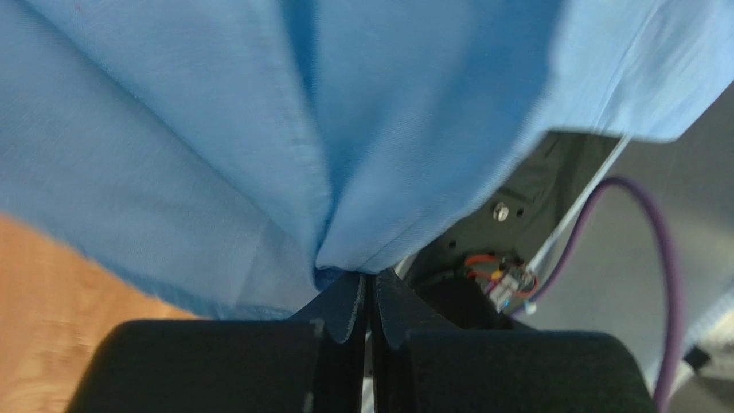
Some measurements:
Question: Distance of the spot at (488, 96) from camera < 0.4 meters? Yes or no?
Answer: Yes.

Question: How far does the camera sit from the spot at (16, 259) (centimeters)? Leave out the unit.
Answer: 19.9

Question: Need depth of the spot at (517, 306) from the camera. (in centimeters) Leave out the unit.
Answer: 34.7

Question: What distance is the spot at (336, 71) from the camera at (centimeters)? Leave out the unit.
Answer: 15.7

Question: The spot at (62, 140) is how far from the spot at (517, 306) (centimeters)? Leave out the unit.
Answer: 35.1

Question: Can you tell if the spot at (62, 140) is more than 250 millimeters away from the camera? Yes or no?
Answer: No.

